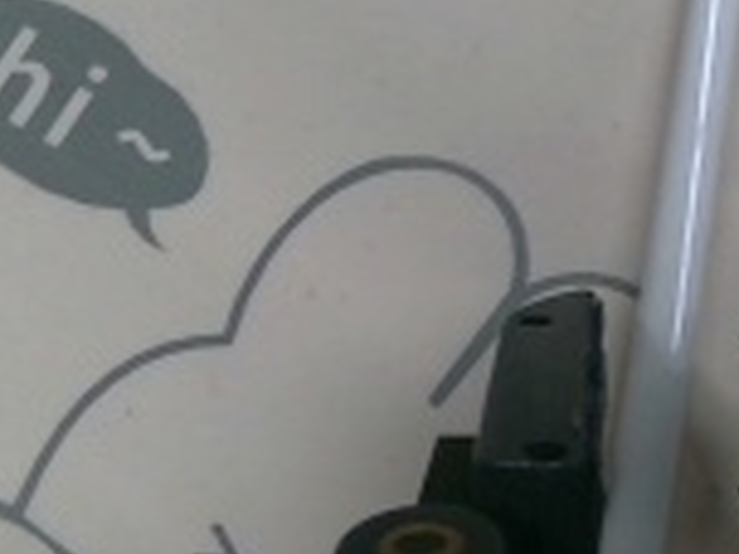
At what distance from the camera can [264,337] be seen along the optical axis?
118 millimetres

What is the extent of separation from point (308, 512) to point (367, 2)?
0.189 feet

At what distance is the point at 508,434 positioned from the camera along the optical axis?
74 mm

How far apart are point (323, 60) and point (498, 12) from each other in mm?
21

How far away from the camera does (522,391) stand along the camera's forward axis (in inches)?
3.17

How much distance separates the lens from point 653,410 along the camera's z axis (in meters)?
0.111

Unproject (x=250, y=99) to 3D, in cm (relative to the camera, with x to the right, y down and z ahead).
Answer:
(-1.2, -1.9, 12.4)

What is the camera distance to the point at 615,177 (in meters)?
0.118

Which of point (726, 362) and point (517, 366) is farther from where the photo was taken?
point (726, 362)

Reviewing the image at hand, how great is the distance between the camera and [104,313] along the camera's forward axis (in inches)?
4.73

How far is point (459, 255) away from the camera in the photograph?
4.63 inches

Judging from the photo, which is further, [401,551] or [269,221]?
[269,221]

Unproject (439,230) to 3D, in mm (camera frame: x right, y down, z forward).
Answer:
(8, -5, 118)

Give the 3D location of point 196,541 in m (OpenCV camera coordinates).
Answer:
(-0.017, 0.028, 0.114)

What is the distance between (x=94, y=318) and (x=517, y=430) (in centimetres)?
6.0

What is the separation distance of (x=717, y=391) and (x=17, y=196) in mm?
79

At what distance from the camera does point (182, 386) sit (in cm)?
11.8

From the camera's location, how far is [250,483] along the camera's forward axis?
0.376ft

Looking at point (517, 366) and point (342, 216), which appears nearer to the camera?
point (517, 366)
